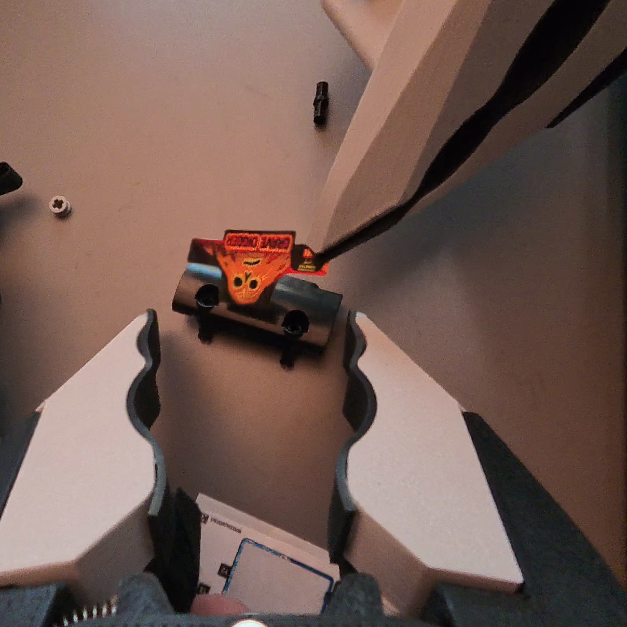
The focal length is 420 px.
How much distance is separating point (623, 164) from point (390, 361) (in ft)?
0.428

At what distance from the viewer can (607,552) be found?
138mm

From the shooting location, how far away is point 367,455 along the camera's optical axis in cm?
7.9

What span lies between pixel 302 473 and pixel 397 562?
0.082 meters

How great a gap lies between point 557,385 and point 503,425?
2.3 centimetres

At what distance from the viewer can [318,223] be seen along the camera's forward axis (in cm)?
11.5

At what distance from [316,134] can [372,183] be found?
0.280 feet

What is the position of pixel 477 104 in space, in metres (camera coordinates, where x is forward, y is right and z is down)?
(0.100, 0.033, -0.043)

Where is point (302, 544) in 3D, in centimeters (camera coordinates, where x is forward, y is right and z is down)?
(13.4, -0.4, 7.8)

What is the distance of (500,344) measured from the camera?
0.513ft

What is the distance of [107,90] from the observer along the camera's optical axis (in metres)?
0.183

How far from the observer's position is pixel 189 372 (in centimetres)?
14.9

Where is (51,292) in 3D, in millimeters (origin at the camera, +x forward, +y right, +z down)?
(156, -105, -8)

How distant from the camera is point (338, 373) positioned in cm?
15.1

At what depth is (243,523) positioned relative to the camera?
0.135 metres

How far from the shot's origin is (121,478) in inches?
2.67
